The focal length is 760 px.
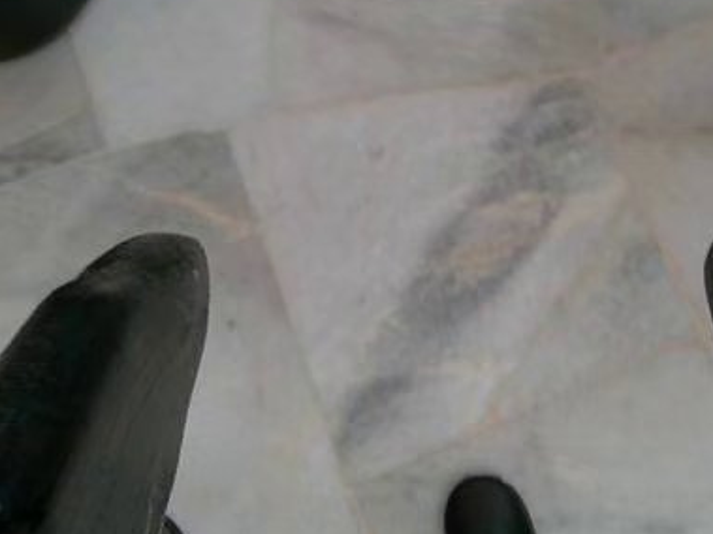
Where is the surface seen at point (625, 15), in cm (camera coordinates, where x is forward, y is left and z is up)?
(71.3, -25.6, 24.0)

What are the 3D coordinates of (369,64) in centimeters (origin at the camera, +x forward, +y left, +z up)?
(73.9, -1.1, 20.0)

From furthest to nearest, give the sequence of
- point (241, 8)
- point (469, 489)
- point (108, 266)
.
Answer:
1. point (241, 8)
2. point (469, 489)
3. point (108, 266)

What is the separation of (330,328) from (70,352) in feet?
2.077

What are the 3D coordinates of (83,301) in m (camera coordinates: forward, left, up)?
(0.072, 0.026, -0.003)

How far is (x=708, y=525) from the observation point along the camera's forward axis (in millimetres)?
612

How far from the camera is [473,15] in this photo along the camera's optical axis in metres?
0.732

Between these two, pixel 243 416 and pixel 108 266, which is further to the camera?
pixel 243 416

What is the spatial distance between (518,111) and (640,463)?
32.0 cm

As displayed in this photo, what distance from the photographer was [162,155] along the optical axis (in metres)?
0.770

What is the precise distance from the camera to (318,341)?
0.696m

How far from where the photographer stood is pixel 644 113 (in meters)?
0.686

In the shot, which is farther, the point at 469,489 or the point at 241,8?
the point at 241,8

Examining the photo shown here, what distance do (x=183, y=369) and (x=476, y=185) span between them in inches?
24.48

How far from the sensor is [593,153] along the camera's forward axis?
0.683 metres

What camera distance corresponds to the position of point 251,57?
0.768 meters

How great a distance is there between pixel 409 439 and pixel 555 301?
172 millimetres

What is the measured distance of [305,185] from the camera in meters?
0.727

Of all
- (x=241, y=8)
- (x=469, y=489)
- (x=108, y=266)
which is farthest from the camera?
(x=241, y=8)

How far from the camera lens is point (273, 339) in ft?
2.315

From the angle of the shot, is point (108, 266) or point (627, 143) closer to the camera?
point (108, 266)

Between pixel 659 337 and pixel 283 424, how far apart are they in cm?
33.0

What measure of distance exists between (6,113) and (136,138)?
169 mm
